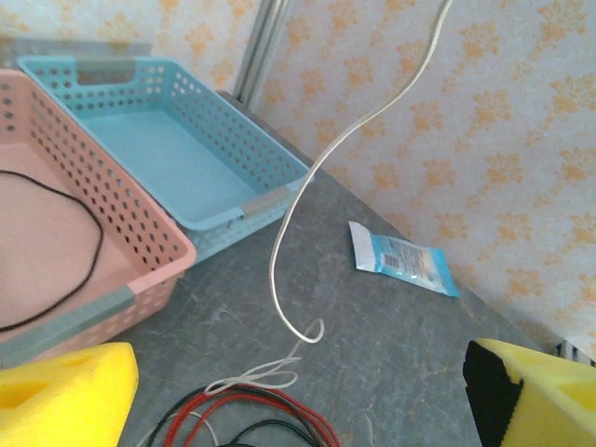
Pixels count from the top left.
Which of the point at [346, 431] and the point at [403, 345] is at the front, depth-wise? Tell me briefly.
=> the point at [346, 431]
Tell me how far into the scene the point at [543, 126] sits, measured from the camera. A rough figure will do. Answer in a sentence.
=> The camera is 505 mm from the point at [543, 126].
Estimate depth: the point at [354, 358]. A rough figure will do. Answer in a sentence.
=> I'd estimate 390 mm.
